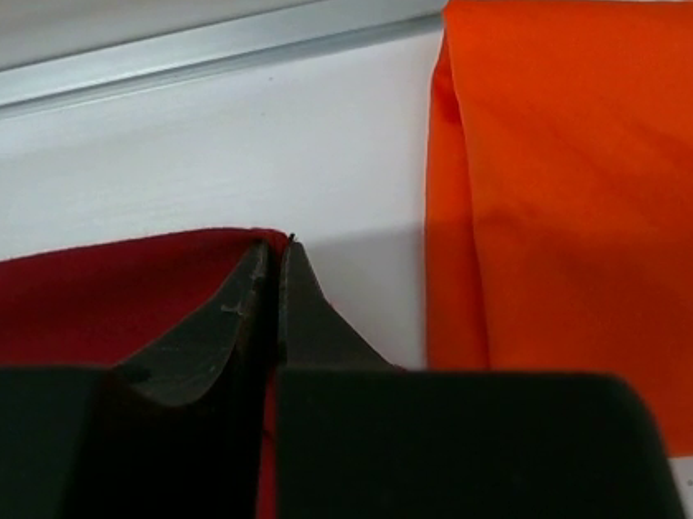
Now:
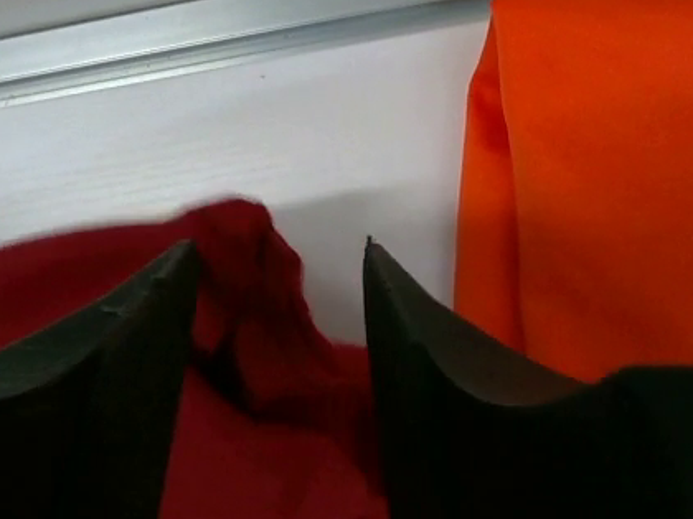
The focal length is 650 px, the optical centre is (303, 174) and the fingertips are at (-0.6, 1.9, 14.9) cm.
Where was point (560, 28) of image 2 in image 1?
[494, 29]
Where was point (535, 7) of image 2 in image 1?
[477, 15]
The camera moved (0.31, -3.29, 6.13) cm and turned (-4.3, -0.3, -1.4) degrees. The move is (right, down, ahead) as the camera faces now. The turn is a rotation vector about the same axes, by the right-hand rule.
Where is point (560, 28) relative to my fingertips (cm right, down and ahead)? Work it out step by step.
Match in image 1: (494, 29)
Lens distortion: small
Corrected for the turn = (494, 29) rotated by (4.3, 0.3, 1.4) degrees = (506, -19)
Shift in x = 506 - 560 = -54 px
Pixels from centre = 506 - 303 = 203 px
Depth = (focal length * move right - pixels from centre * move ahead) / shift = (650 * 0.31 - 203 * 6.13) / (-54) = (201.5 - 1244.39) / (-54) = -1042.89 / (-54) = 19.3 cm
Right of the camera = (x - centre x) * depth / focal length = (560 - 303) * 19.3 / 650 = 7.6 cm
Down from the camera = (y - centre y) * depth / focal length = (28 - 174) * 19.3 / 650 = -4.3 cm
From the fingertips = (right, down, depth) - fingertips = (7.6, -4.3, 19.3) - (-0.6, 1.9, 14.9) = (8.2, -6.2, 4.4) cm
Between the fingers? no
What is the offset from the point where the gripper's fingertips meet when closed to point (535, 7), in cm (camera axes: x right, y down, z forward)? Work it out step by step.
Match in image 1: (477, 15)
Lens distortion: small
Corrected for the turn = (477, 15) rotated by (4.3, 0.3, 1.4) degrees = (489, -34)
Shift in x = 489 - 535 = -46 px
Pixels from centre = 489 - 303 = 186 px
Depth = (focal length * move right - pixels from centre * move ahead) / shift = (650 * 0.31 - 186 * 6.13) / (-46) = (201.5 - 1140.18) / (-46) = -938.68 / (-46) = 20.4 cm
Right of the camera = (x - centre x) * depth / focal length = (535 - 303) * 20.4 / 650 = 7.3 cm
Down from the camera = (y - centre y) * depth / focal length = (7 - 174) * 20.4 / 650 = -5.2 cm
From the fingertips = (right, down, depth) - fingertips = (7.3, -5.2, 20.4) - (-0.6, 1.9, 14.9) = (7.9, -7.1, 5.5) cm
Between the fingers? no
